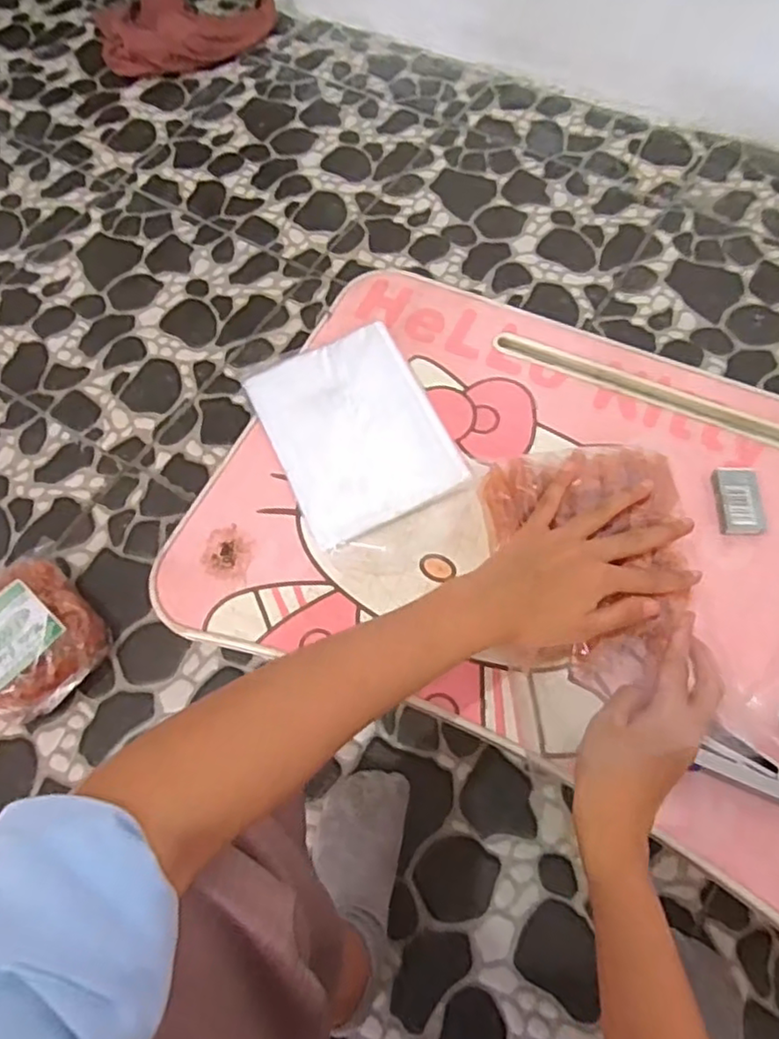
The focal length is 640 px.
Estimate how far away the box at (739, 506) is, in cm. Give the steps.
Opposite edges: (734, 468), (745, 536)
True size ≈ 5.4 cm
Size in the image = √((745 − 734)² + (536 − 468)²) = 69 px
Distance = focal length × true size ÷ size in the image = 640 × 5.4 ÷ 69 = 50.1 cm
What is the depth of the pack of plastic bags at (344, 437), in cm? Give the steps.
Opposite edges: (315, 348), (394, 522)
True size ≈ 15.9 cm
Size in the image = √((394 − 315)² + (522 − 348)²) = 191 px
Distance = focal length × true size ÷ size in the image = 640 × 15.9 ÷ 191 = 53.3 cm
